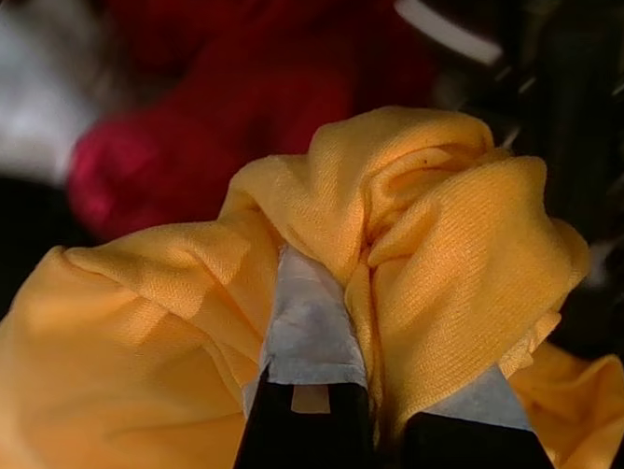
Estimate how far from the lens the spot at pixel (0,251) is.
Around 0.262 m.
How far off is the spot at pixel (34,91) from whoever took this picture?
I'd estimate 0.238 m.
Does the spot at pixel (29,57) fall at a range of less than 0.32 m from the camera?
yep
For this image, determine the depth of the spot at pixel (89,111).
Roughly 0.252 m.
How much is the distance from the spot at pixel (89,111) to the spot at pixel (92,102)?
Roughly 0.005 m.
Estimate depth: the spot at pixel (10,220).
Its depth is about 0.261 m.
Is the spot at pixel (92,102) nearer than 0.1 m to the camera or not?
nope
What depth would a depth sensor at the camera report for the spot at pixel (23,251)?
It's about 0.267 m away.
